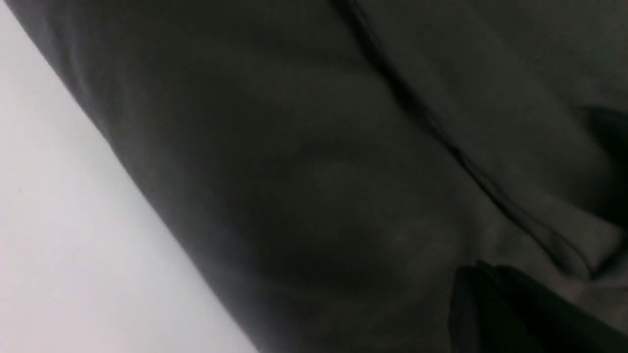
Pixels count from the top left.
**Okay, the spot at pixel <247, 202> versus the spot at pixel <151, 215>: which one's closer to the camera? Answer in JSON.**
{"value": "spot at pixel <247, 202>"}

**what depth is the spot at pixel <403, 281> at
Answer in centimeters. Answer in JSON.**
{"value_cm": 17.9}

**Tell me the distance between the spot at pixel <459, 239> and the spot at pixel <214, 183>. Answer in centimeters. Answer in JSON.**
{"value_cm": 10.2}

